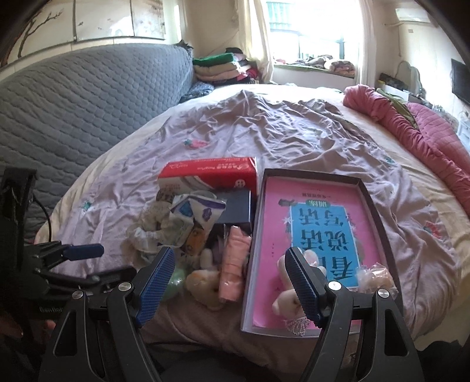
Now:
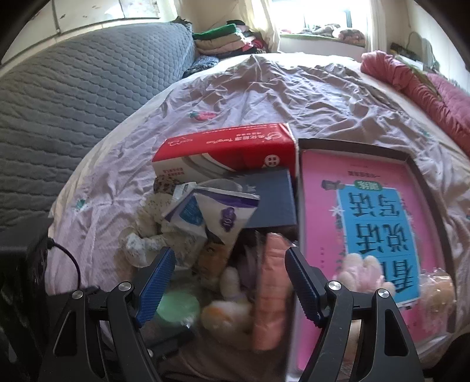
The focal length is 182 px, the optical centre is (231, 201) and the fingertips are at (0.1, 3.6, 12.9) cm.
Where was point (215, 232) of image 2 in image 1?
[199, 221]
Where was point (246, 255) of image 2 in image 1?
[218, 241]
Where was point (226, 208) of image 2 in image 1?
[206, 208]
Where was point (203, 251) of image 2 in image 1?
[190, 233]
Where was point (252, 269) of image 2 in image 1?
[221, 249]
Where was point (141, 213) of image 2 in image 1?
[146, 213]
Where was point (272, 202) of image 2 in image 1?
[236, 207]
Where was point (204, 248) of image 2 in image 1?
[192, 231]
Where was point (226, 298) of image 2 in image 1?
[203, 268]
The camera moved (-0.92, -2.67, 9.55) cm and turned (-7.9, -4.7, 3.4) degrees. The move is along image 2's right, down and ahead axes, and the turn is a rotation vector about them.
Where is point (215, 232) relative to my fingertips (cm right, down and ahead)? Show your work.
Match in image 1: (199, 221)
Lens distortion: small
With the camera's turn undone = (199, 221) rotated by (7.9, 4.7, -3.4) degrees = (215, 197)
Parallax in y = 197 - 232 = -35 px
Pixels from centre = 197 - 201 = -4 px
Depth = (focal length × move down - pixels from centre × move ahead) / parallax = (182 × (-2.67) - (-4) × 9.55) / (-35) = (-485.94 - (-38.2)) / (-35) = -447.74 / (-35) = 12.8 cm
Right of the camera = (x - centre x) × depth / focal length = (215 - 231) × 12.8 / 182 = -1.1 cm
Down from the camera = (y - centre y) × depth / focal length = (232 - 201) × 12.8 / 182 = 2.2 cm
Offset = (right, down, depth) - fingertips = (-1.1, 2.2, 12.8) - (0.1, 3.6, 12.9) = (-1.2, -1.4, -0.1) cm
Between the fingers? maybe
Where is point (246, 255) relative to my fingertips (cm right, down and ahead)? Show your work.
Match in image 1: (218, 241)
Lens distortion: small
With the camera's turn undone = (218, 241) rotated by (7.9, 4.7, -3.4) degrees = (235, 215)
Parallax in y = 215 - 255 = -40 px
Pixels from centre = 215 - 201 = 14 px
Depth = (focal length × move down - pixels from centre × move ahead) / parallax = (182 × (-2.67) - 14 × 9.55) / (-40) = (-485.94 - 133.7) / (-40) = -619.64 / (-40) = 15.5 cm
Right of the camera ≈ 1.3 cm
Down from the camera ≈ 4.8 cm
Offset = (right, down, depth) - fingertips = (1.3, 4.8, 15.5) - (0.1, 3.6, 12.9) = (1.2, 1.2, 2.6) cm
Between the fingers? no
